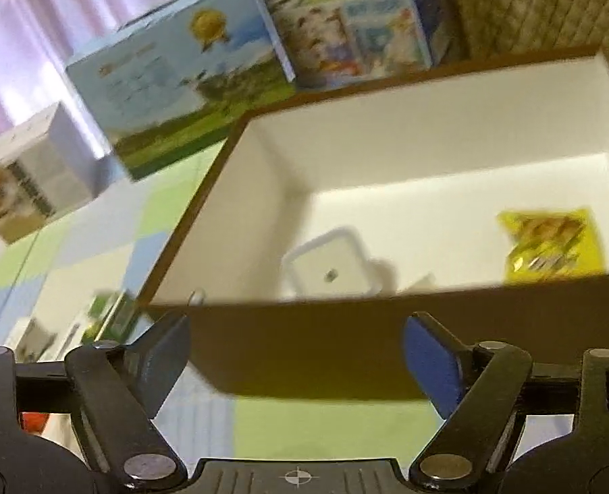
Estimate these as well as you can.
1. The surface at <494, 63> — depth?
About 391 millimetres.
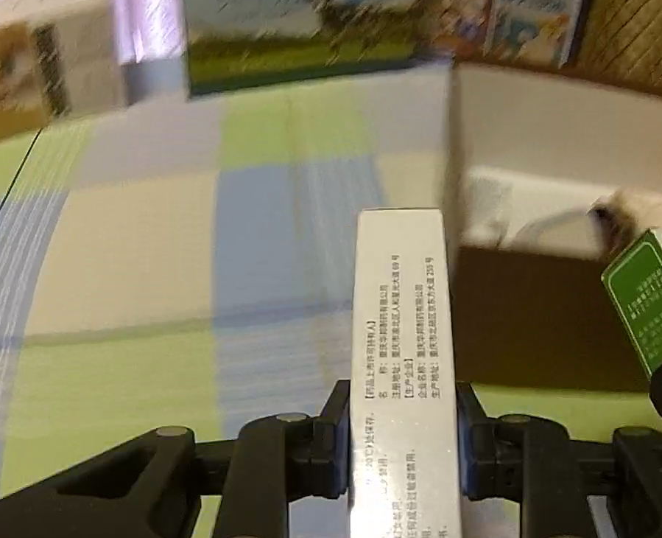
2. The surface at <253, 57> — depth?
About 580 millimetres.
